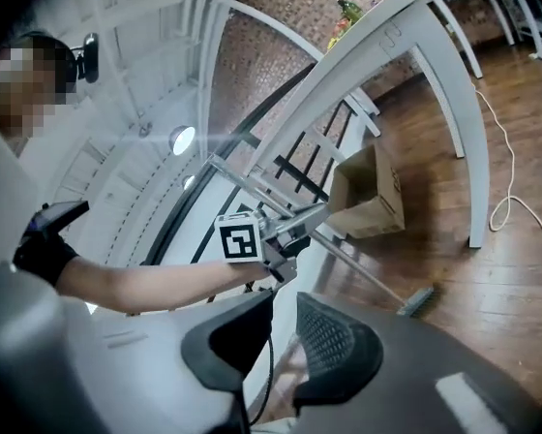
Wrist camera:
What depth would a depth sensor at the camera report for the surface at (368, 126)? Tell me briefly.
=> Its depth is about 104.0cm.
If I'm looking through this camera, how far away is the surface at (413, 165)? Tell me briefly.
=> That's 62.8cm.
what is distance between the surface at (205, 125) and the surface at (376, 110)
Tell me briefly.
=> About 361.6cm.
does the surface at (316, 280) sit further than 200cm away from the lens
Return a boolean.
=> False
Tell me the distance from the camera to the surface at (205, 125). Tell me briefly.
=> The camera is 323.6cm from the surface at (205, 125).
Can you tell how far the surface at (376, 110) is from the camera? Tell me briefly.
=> 117.3cm.
